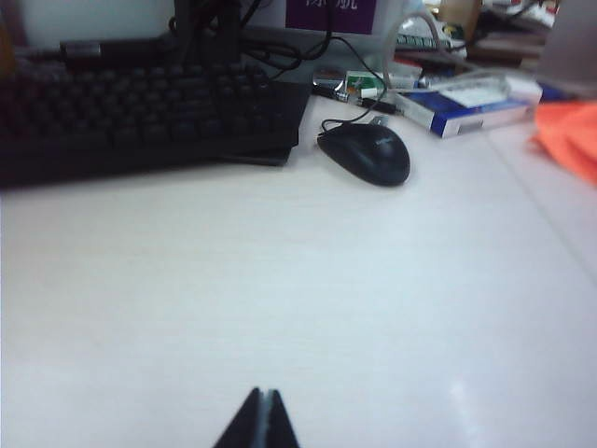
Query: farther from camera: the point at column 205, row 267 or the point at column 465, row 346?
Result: The point at column 205, row 267.
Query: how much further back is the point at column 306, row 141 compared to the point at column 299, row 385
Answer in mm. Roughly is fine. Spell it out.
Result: Two hundred twenty-nine millimetres.
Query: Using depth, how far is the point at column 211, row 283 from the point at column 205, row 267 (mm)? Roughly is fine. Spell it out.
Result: Seventeen millimetres.
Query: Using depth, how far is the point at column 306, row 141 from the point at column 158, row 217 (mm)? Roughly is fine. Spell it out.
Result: One hundred eighty-nine millimetres.
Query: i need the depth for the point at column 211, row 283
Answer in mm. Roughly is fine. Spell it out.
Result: Two hundred eighty-six millimetres.
